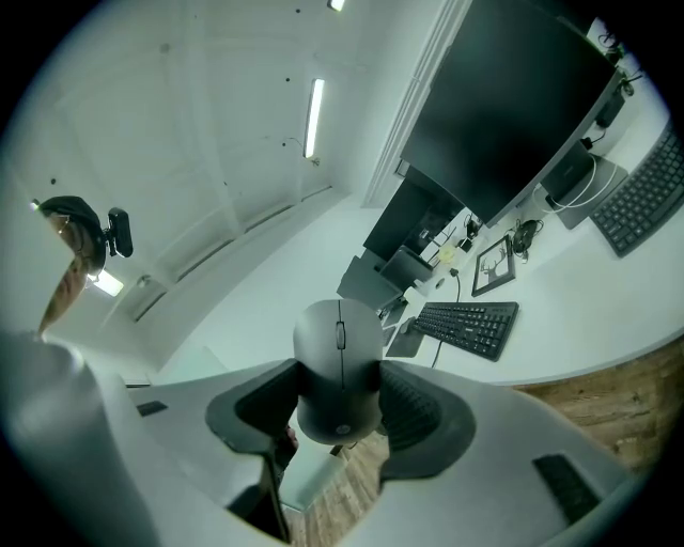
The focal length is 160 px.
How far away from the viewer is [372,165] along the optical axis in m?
2.991

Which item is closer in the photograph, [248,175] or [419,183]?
[419,183]

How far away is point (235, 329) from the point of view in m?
1.818

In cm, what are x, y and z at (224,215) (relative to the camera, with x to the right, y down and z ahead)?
(-188.0, -100.4, 217.4)

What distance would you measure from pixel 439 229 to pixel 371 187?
2.951 metres

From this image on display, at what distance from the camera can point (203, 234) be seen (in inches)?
84.91

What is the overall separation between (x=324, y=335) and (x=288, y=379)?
36mm

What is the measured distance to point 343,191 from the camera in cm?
394.0

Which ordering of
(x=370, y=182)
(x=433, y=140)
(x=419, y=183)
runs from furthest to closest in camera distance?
(x=370, y=182) → (x=419, y=183) → (x=433, y=140)

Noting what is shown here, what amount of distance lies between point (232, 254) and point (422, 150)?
2.967 metres

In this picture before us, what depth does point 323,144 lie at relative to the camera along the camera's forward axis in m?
2.848

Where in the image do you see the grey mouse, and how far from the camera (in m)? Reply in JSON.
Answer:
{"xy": [340, 359], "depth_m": 0.097}

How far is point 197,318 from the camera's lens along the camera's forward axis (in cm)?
178.2

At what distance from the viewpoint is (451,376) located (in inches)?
2.55

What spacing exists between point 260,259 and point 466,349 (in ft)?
8.981

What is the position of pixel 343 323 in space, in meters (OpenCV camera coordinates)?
(0.001, 0.030, 0.103)

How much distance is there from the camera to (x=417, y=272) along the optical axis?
90.1cm

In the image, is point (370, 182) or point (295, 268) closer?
point (295, 268)
